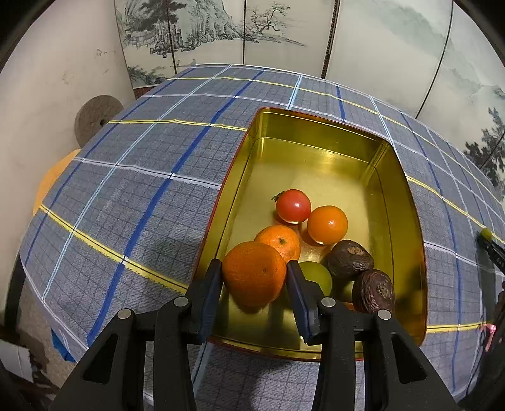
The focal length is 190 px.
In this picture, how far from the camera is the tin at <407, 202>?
15.3 centimetres or so.
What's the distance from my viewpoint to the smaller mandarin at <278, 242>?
Approximately 14.0 centimetres.
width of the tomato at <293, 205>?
My estimate is 3.1 centimetres.
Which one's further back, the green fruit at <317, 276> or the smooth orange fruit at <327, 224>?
The smooth orange fruit, by depth.
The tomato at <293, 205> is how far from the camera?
Roughly 16.3 centimetres from the viewpoint.
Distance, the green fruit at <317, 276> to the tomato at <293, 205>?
~6.4 centimetres
